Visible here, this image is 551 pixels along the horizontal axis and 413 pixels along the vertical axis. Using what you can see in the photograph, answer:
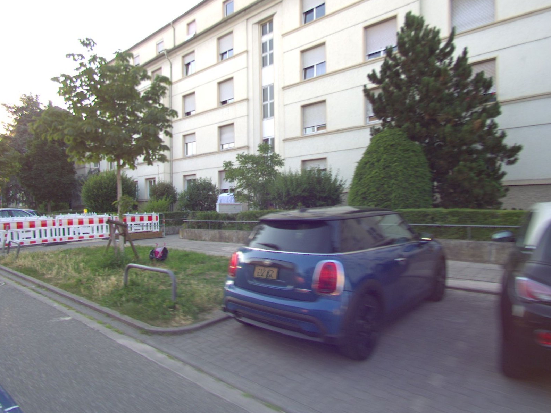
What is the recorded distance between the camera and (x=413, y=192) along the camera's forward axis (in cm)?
1046

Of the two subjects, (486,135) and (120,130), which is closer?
(120,130)

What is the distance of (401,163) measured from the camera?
10.6m

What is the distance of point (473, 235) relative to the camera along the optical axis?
8.26 metres

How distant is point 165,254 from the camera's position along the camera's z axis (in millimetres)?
8688

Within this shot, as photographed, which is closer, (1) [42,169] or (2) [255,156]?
(2) [255,156]

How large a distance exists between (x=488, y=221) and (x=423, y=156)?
329cm

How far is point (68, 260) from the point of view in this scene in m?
8.66

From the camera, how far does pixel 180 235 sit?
54.9ft

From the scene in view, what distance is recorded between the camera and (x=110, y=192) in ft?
85.0

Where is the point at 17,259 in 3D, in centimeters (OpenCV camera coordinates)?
(-694, 138, 898)

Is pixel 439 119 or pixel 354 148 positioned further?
pixel 354 148

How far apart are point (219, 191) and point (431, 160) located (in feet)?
42.0

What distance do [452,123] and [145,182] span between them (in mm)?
24520

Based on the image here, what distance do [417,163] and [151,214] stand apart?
11.6m

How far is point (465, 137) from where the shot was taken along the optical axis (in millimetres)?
10280

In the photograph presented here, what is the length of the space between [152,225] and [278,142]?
8757mm

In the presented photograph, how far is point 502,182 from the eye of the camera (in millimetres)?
11023

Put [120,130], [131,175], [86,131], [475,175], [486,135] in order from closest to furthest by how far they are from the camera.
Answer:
[120,130]
[86,131]
[475,175]
[486,135]
[131,175]

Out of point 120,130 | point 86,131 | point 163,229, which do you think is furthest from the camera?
point 163,229

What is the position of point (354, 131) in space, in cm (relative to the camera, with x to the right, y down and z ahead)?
(391, -362, 1740)

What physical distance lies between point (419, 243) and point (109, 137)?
6.14 meters

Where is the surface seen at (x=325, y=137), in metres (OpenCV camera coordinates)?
(2.60, -3.53, 18.46)
